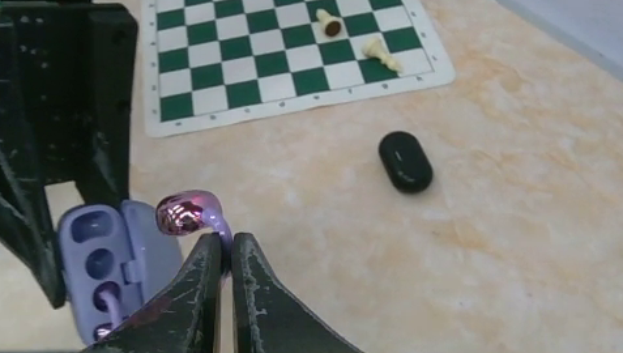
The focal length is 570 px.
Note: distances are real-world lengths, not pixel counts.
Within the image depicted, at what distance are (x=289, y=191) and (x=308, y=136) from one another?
0.07 m

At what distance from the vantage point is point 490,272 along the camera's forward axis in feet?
1.61

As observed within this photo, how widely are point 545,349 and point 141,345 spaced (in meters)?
0.44

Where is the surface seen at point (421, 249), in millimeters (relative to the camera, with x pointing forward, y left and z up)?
(504, -93, -62)

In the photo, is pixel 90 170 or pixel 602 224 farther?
pixel 602 224

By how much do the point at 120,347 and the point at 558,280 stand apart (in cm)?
47.1

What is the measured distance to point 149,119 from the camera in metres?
0.60

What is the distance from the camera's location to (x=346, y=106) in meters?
0.60

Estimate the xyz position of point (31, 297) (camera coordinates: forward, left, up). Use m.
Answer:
(0.485, 0.253, -0.110)

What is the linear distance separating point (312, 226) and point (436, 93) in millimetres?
202

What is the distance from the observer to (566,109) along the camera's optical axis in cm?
58.6

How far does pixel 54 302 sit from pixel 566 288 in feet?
1.32

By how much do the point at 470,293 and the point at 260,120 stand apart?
0.866 feet

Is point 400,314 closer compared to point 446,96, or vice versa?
point 400,314

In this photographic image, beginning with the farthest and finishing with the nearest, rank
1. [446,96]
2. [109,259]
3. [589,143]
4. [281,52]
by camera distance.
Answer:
1. [281,52]
2. [446,96]
3. [589,143]
4. [109,259]

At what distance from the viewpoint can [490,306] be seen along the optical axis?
0.47m

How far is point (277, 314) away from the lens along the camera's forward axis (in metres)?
0.09

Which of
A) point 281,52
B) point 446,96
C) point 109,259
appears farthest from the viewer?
point 281,52

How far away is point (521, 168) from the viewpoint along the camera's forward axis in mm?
547

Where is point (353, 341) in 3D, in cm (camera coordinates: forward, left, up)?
(45.9, -3.2, -13.1)

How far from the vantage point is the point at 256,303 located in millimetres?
94

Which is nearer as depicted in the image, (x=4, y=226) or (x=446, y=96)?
(x=4, y=226)

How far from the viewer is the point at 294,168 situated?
1.825ft
